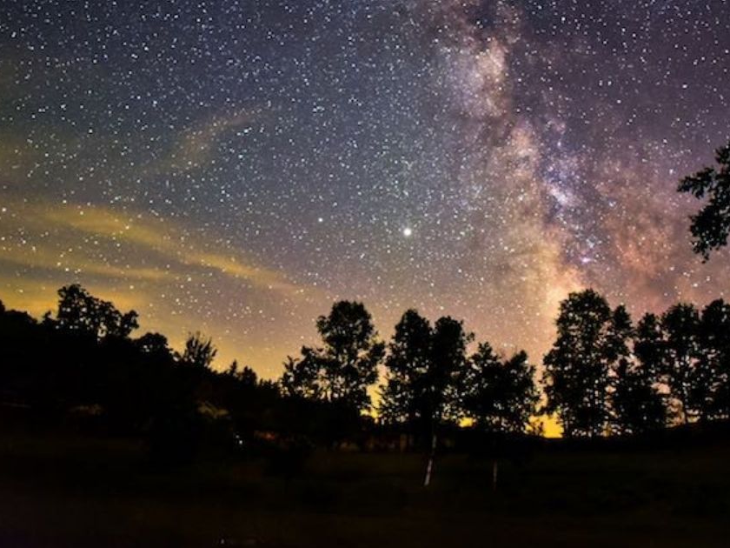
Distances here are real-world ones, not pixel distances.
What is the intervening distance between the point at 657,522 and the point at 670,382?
157 feet

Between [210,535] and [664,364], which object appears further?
[664,364]

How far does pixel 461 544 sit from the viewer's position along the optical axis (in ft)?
47.6

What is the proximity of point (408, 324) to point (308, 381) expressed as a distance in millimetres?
13092

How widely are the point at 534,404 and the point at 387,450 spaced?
1942cm

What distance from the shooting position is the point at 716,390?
6151cm

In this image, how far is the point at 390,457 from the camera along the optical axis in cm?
4582

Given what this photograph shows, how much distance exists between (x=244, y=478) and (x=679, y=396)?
163 feet

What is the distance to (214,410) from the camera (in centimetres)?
3728

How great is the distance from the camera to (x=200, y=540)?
517 inches

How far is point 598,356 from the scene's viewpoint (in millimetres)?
61240

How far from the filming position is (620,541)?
631 inches

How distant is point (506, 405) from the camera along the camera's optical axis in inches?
1807

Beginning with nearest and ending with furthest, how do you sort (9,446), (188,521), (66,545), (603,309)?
(66,545), (188,521), (9,446), (603,309)

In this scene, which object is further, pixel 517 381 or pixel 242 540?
pixel 517 381

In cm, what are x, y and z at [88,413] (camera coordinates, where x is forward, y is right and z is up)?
(4568, -1898, -965)

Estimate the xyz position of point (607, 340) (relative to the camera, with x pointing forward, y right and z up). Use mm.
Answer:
(61641, 24341, -6684)

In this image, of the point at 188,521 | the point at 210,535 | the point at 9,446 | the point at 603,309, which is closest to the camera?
the point at 210,535

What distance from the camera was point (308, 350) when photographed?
72911 mm

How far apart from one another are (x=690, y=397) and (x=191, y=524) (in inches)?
2355

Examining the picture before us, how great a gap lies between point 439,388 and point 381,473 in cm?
3646

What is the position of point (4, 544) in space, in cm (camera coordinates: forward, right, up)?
(1139, -610, -462)
